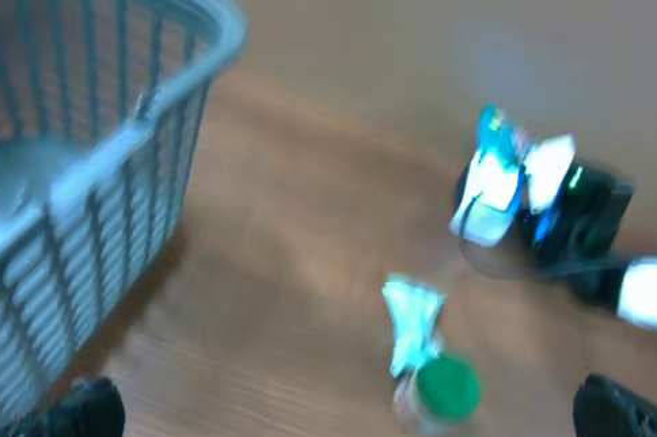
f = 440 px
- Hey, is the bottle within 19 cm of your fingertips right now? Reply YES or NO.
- NO
